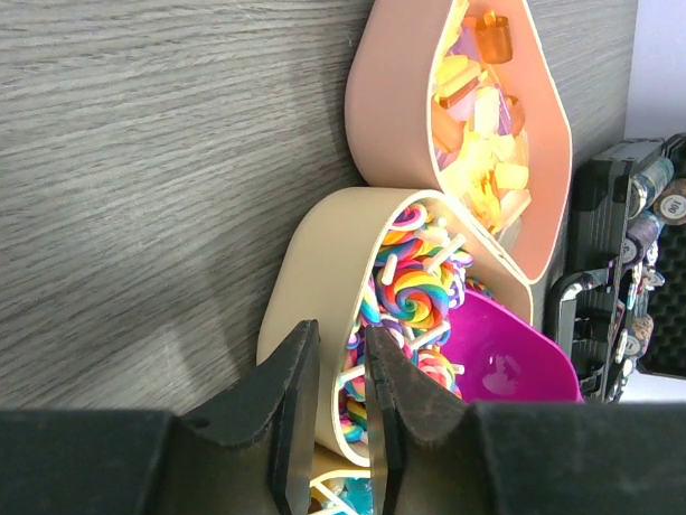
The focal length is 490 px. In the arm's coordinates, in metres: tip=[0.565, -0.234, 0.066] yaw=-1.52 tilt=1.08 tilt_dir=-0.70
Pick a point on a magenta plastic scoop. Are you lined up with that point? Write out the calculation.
Magenta plastic scoop: at (517, 366)
Where the gripper would land if it went straight down: (334, 328)
Error right in the picture ≈ 0.143 m
Error up in the picture ≈ -0.053 m
Picture right, in the arm's axes = (cos(yaw), sin(yaw)) = (cos(-1.52), sin(-1.52)) = (0.051, -0.999)
Picture up, in the arm's axes = (-sin(yaw), cos(yaw)) = (0.999, 0.051)
Move = error right · picture right + error up · picture up = 0.143 · (0.051, -0.999) + (-0.053) · (0.999, 0.051) = (-0.046, -0.146) m
Target = tip + move = (0.565, -0.234) + (-0.046, -0.146) = (0.519, -0.380) m
Distance to move = √((-0.046)² + (-0.146)²) = 0.153 m
Lined up (within 0.02 m)? 0.153 ≥ 0.02, so no
